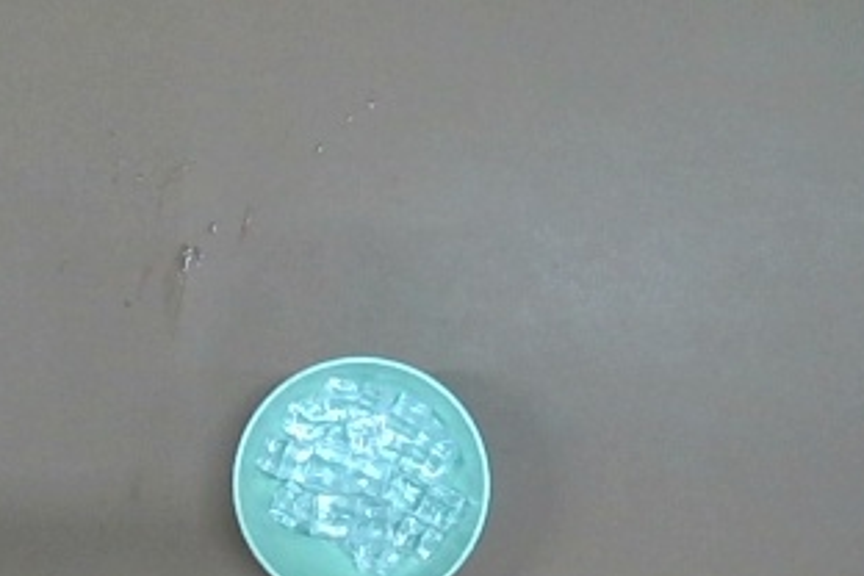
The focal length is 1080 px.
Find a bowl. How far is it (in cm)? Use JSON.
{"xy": [308, 566], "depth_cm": 59.2}
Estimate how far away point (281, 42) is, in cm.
60.0
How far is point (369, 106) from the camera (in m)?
0.601
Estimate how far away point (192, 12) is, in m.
0.599
